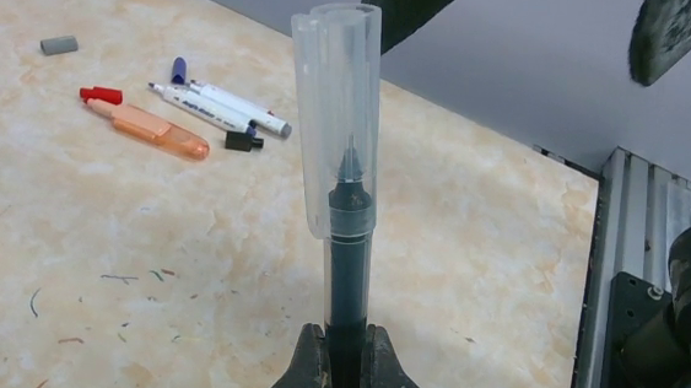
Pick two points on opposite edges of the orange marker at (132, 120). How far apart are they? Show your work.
Actual span ~ 11.5 cm
Edges: (88, 101), (207, 153)
Span in the image = sqrt((207 - 88)**2 + (153 - 101)**2) = 130 px
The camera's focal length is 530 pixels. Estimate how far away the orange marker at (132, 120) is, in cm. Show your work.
Depth = focal length * actual span / span in the image = 530 * 11.5 / 130 = 46.9 cm
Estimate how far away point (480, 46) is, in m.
0.613
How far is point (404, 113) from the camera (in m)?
0.571
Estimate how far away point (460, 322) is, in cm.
41.9
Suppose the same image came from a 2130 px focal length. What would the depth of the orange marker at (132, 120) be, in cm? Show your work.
Depth = focal length * actual span / span in the image = 2130 * 11.5 / 130 = 188.4 cm
